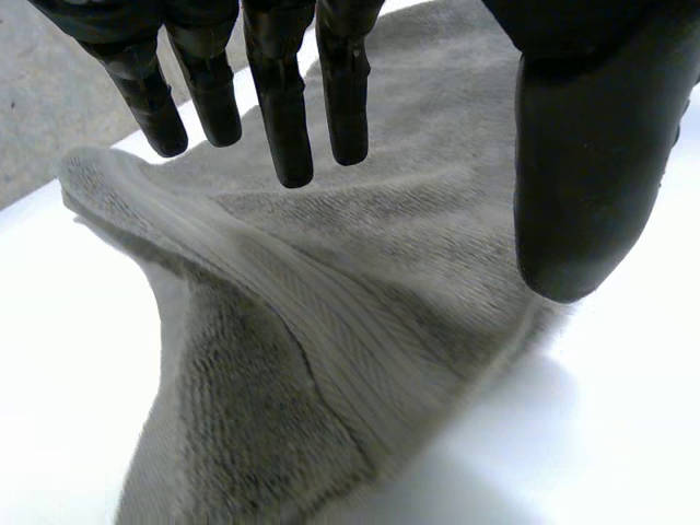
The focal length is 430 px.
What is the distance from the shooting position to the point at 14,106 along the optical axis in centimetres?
55.5

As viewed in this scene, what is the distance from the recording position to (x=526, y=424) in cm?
17.9

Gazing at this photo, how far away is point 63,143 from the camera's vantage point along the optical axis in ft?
1.965

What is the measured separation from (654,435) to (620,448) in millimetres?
15

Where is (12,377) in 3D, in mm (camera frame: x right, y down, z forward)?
(-218, 72, 274)

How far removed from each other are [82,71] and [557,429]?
0.701m

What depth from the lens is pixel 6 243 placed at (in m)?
0.414

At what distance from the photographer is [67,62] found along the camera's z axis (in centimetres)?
57.5

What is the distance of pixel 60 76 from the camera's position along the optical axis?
57.4cm

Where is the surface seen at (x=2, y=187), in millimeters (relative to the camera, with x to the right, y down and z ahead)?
(-469, -106, 572)

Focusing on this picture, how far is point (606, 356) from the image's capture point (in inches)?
7.62

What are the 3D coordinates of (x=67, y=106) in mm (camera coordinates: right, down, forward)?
(-393, -221, 589)

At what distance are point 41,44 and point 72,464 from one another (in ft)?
1.882

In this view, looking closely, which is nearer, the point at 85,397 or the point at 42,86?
the point at 85,397

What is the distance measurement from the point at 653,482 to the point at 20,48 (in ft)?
2.452

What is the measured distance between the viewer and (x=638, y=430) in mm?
169

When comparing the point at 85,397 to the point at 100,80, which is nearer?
the point at 85,397

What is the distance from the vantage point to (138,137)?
24.27 inches

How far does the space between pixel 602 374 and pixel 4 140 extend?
709mm

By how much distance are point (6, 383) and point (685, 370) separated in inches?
14.73

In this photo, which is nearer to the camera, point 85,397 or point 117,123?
point 85,397
